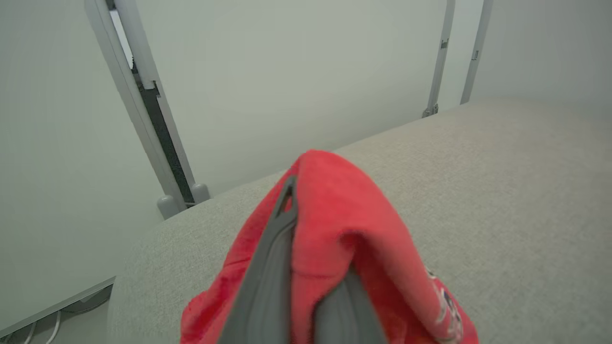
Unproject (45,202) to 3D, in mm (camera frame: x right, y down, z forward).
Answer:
(-502, 62, 429)

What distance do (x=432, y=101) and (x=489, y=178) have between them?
910 millimetres

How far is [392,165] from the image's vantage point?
37.2 centimetres

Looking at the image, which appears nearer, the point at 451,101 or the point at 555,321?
the point at 555,321

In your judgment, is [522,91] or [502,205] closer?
[502,205]

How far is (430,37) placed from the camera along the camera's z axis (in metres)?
0.89

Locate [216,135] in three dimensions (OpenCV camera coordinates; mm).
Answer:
(-215, -87, 579)

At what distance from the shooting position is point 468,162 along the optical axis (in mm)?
357

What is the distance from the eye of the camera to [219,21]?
0.48 metres

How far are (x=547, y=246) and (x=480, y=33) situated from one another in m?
0.98

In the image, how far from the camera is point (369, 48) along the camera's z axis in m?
0.74

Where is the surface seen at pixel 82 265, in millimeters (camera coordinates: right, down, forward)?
(-507, 220, 512)

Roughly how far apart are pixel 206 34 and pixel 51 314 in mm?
800

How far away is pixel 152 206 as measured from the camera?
1.827ft

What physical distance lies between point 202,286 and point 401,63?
93.5 cm

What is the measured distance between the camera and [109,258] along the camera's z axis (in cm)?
54.3

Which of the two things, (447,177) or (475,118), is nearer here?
(447,177)

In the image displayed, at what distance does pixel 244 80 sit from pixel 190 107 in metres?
0.14

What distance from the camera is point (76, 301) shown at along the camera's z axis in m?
0.57

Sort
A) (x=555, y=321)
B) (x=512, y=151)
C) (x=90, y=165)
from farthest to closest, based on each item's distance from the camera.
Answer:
1. (x=90, y=165)
2. (x=512, y=151)
3. (x=555, y=321)

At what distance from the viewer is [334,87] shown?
724 millimetres

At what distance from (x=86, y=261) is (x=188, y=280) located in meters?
0.48

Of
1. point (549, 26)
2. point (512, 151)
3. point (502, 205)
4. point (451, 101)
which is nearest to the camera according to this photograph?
point (502, 205)
